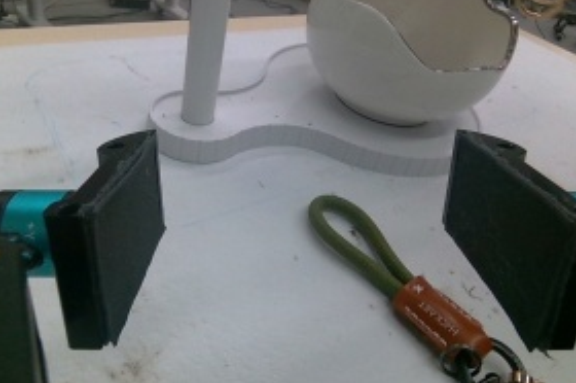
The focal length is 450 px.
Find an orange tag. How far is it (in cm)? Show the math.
Pixel: (449, 326)
Edges: (427, 338), (457, 307)
Size in pixels = sqrt((457 - 427)^2 + (338 - 307)^2) = 43 px
True size ≈ 1.9 cm
Distance = focal length * true size / size in pixels = 450 * 1.9 / 43 = 19.9 cm
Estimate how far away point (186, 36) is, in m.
0.39
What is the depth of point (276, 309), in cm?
18.7
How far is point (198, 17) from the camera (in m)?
0.23
